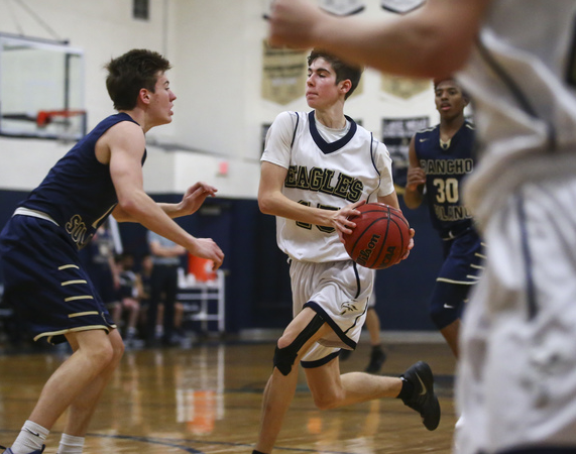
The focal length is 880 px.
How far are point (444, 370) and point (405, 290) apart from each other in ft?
22.0

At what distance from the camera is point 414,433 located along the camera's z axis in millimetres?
5325

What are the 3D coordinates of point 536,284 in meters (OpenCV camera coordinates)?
(0.41, 0.09, 1.46)

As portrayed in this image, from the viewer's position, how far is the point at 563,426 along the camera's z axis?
140 cm

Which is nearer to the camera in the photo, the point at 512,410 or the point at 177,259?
the point at 512,410

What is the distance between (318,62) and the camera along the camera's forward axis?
174 inches

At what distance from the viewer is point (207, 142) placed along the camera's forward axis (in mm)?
17750

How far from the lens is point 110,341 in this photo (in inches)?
154

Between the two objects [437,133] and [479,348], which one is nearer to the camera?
[479,348]

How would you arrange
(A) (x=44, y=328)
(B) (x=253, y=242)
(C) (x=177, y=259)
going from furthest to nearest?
(B) (x=253, y=242), (C) (x=177, y=259), (A) (x=44, y=328)

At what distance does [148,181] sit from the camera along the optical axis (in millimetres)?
16743

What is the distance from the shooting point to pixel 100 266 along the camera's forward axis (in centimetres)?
1460

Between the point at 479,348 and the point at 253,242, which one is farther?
the point at 253,242

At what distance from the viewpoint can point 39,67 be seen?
45.4 feet

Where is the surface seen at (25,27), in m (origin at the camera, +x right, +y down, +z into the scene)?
(-4.63, -3.52, 15.54)

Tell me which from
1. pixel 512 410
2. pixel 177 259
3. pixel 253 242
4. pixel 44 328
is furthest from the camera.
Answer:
pixel 253 242

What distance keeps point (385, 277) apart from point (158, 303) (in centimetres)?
443

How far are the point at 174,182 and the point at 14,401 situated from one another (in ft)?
31.6

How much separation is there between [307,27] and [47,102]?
1286 centimetres

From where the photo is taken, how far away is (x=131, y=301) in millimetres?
14179

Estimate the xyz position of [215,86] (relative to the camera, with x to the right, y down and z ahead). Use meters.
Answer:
(-1.46, -2.82, 17.64)

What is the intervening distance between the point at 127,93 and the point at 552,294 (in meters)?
2.98

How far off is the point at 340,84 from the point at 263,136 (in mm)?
12933
